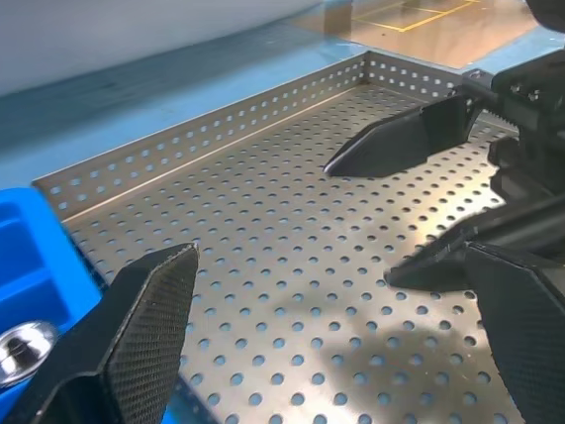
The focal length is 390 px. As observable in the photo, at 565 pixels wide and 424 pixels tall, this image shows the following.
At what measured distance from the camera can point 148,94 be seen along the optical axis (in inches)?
19.84

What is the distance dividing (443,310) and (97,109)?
1.431 ft

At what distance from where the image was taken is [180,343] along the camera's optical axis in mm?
88

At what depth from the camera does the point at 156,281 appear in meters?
0.08

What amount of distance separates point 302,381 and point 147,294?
0.15 meters

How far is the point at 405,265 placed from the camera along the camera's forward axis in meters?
0.14

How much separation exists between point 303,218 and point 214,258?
0.250 feet

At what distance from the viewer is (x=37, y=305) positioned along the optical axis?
0.21 meters

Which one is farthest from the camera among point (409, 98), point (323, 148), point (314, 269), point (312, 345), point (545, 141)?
point (409, 98)

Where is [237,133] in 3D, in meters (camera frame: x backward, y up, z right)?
(-0.413, 0.082, -0.046)

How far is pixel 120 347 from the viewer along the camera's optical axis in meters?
0.06

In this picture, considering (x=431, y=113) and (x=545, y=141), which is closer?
(x=545, y=141)

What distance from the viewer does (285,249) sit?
0.928ft

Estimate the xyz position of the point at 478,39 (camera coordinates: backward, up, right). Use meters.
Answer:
(-0.692, 0.308, 0.348)

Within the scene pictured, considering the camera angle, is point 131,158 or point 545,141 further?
point 131,158

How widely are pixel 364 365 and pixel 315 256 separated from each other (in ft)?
0.29

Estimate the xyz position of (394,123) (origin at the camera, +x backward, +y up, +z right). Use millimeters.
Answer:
(-174, 39, 50)

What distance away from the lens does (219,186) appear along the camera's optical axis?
35.3 centimetres

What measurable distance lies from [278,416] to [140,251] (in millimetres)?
163

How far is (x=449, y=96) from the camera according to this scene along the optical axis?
18.0 centimetres

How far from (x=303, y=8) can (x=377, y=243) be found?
755 mm

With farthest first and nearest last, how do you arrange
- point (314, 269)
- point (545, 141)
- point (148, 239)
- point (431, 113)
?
1. point (148, 239)
2. point (314, 269)
3. point (431, 113)
4. point (545, 141)

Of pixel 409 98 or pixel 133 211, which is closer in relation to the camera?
pixel 133 211
